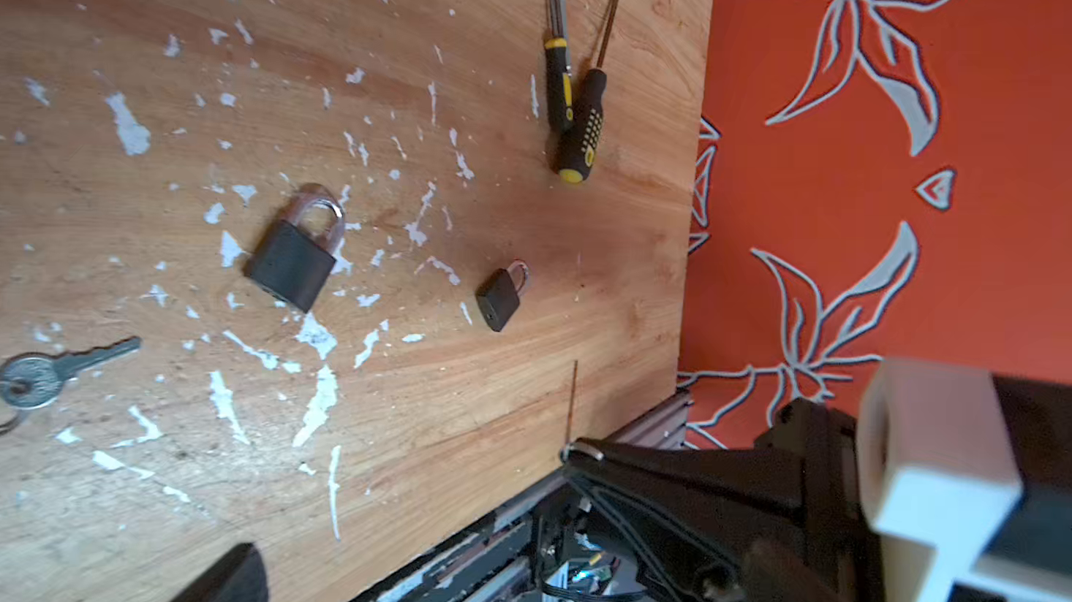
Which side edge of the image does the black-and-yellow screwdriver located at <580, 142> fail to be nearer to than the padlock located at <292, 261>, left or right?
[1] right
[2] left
[2]
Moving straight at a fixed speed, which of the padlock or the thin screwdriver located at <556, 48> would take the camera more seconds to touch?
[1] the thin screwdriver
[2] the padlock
[1]
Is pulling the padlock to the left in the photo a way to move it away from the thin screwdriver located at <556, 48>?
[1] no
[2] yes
[2]
